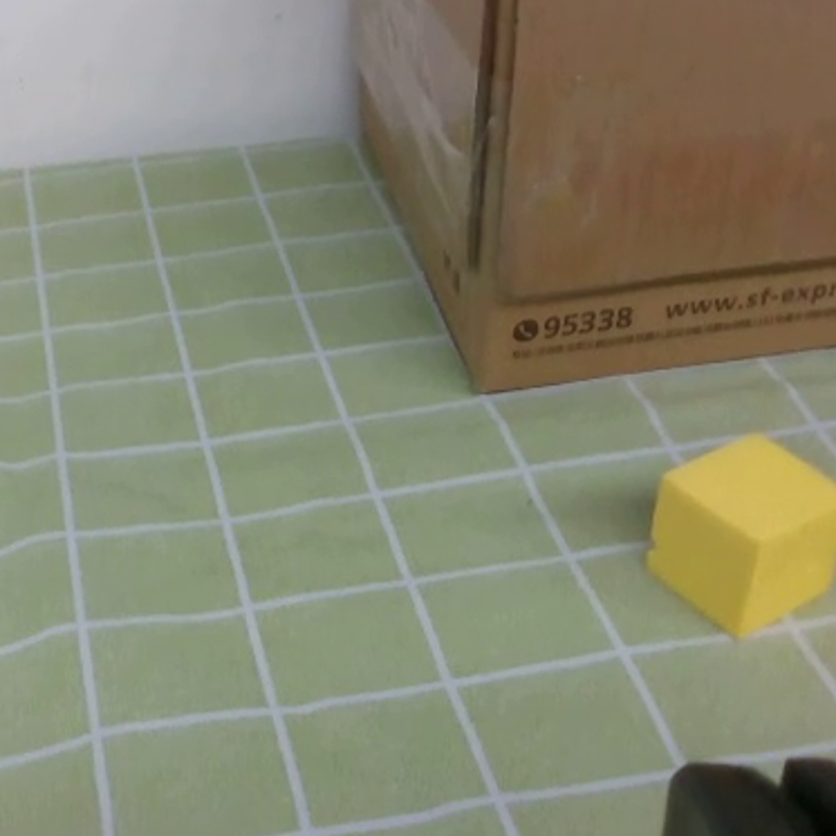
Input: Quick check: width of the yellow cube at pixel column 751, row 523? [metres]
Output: Looks like 0.056 metres.
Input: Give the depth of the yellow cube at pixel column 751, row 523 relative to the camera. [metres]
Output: Roughly 0.362 metres.
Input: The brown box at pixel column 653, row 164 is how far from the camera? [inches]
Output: Close to 16.2 inches.
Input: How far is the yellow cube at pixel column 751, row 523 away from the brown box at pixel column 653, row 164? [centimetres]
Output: Roughly 11.9 centimetres.
